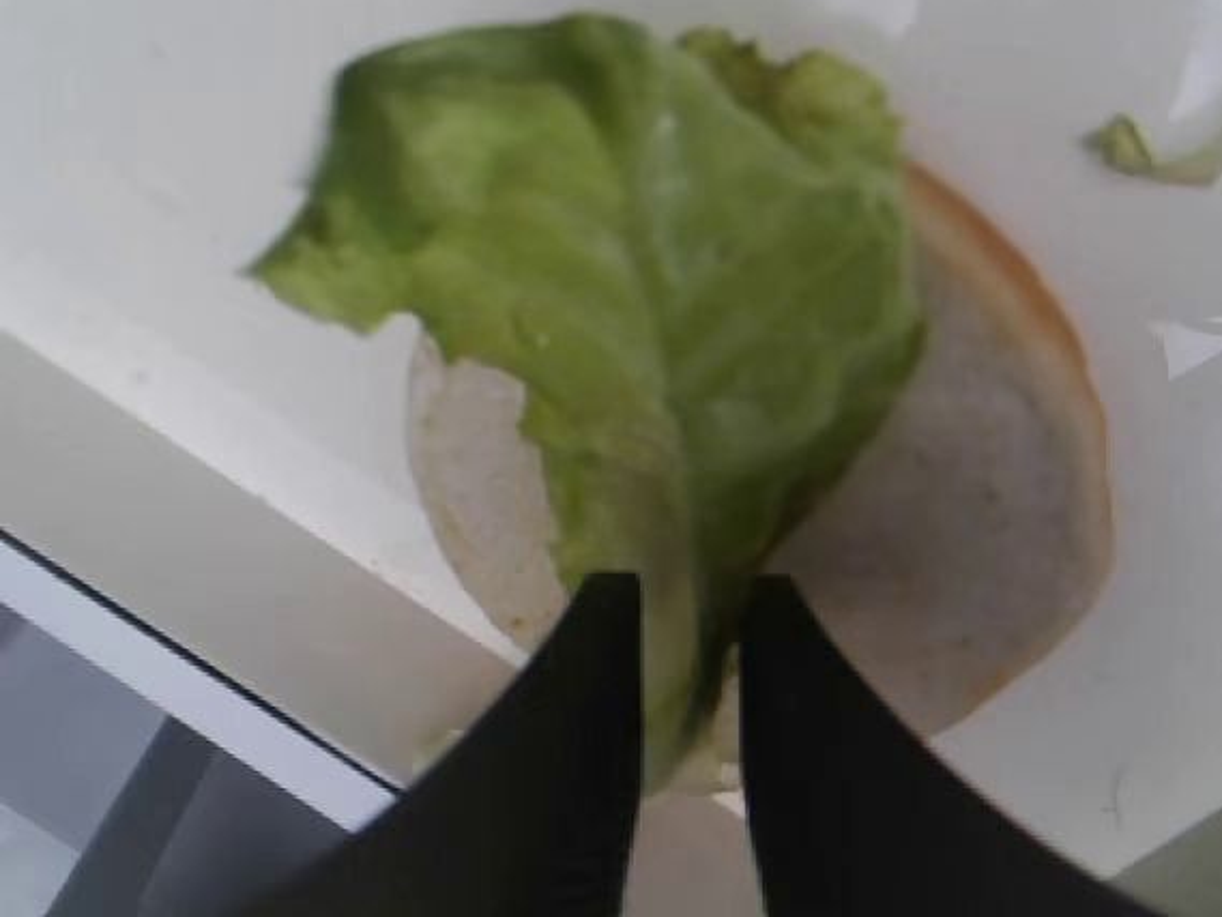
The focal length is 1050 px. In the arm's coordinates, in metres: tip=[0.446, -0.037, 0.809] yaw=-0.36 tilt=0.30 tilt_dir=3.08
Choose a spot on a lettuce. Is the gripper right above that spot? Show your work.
Lettuce: pixel (737, 325)
Going straight down, the gripper lands at: (757, 500)
Offset right in the image ~ 0.002 m
Offset up in the image ~ 0.039 m
Image right, in the arm's axes = (cos(yaw), sin(yaw)) = (cos(-0.36), sin(-0.36)) = (0.936, -0.352)
Image up, in the arm's axes = (-sin(yaw), cos(yaw)) = (0.352, 0.936)
Move = offset right * image right + offset up * image up = 0.002 * (0.936, -0.352) + 0.039 * (0.352, 0.936) = (0.016, 0.036) m
New position = tip + move = (0.446, -0.037) + (0.016, 0.036) = (0.462, -0.001) m
Length of the move = sqrt(0.016**2 + 0.036**2) = 0.039 m
Lined up (within 0.02 m)? 0.039 >= 0.02, so no
